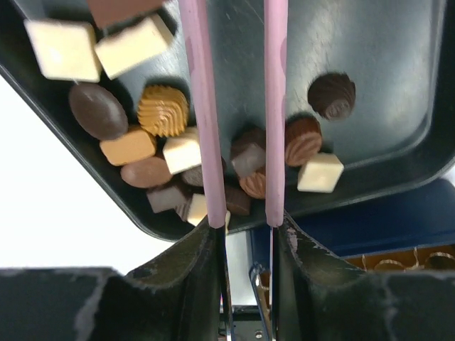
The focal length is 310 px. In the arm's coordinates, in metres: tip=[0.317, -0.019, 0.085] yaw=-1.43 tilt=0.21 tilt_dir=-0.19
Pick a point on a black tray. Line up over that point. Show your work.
Black tray: pixel (409, 46)
Going straight down, the gripper lands at: (242, 144)
Error right in the picture ≈ 0.100 m
Error up in the picture ≈ 0.051 m
Picture right, in the arm's axes = (cos(yaw), sin(yaw)) = (cos(-1.43), sin(-1.43)) = (0.140, -0.990)
Picture up, in the arm's axes = (-sin(yaw), cos(yaw)) = (0.990, 0.140)
Move = error right × picture right + error up × picture up = 0.100 × (0.140, -0.990) + 0.051 × (0.990, 0.140) = (0.064, -0.092) m
New position = tip + move = (0.317, -0.019) + (0.064, -0.092) = (0.381, -0.111) m
Length of the move = √(0.064² + (-0.092)²) = 0.112 m
Lined up before the move (within 0.02 m)? 0.112 ≥ 0.02, so no
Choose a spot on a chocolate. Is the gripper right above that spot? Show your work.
Chocolate: pixel (97, 110)
Going straight down, the gripper lands at: (242, 144)
Error right in the picture ≈ -0.081 m
Error up in the picture ≈ 0.028 m
Picture right, in the arm's axes = (cos(yaw), sin(yaw)) = (cos(-1.43), sin(-1.43)) = (0.140, -0.990)
Picture up, in the arm's axes = (-sin(yaw), cos(yaw)) = (0.990, 0.140)
Move = error right × picture right + error up × picture up = -0.081 × (0.140, -0.990) + 0.028 × (0.990, 0.140) = (0.016, 0.084) m
New position = tip + move = (0.317, -0.019) + (0.016, 0.084) = (0.333, 0.065) m
Length of the move = √(0.016² + 0.084²) = 0.086 m
Lined up (within 0.02 m)? 0.086 ≥ 0.02, so no
